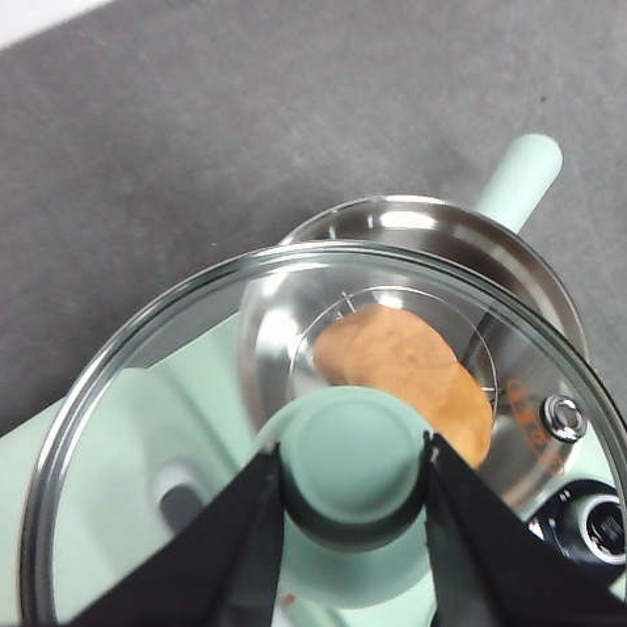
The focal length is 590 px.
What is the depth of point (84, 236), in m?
0.418
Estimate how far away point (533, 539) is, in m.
0.082
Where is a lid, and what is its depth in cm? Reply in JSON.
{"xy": [155, 399], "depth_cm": 29.5}
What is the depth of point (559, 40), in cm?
53.2
